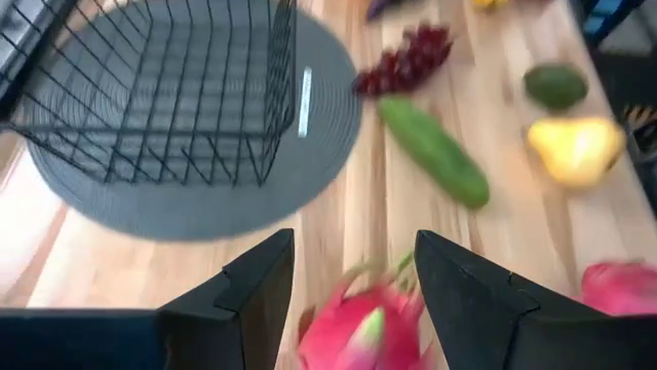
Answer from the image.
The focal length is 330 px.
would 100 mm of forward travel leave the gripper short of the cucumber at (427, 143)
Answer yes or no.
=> Yes.
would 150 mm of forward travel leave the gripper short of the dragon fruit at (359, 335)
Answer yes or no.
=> No.
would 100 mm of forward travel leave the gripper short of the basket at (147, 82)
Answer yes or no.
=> Yes.
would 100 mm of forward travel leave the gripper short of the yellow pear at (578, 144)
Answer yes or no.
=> Yes.
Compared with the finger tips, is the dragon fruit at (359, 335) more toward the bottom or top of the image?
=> Bottom.
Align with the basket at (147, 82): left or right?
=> Left.
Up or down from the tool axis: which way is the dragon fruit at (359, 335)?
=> Down.
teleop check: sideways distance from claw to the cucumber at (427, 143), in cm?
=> Right by 9.1 cm.
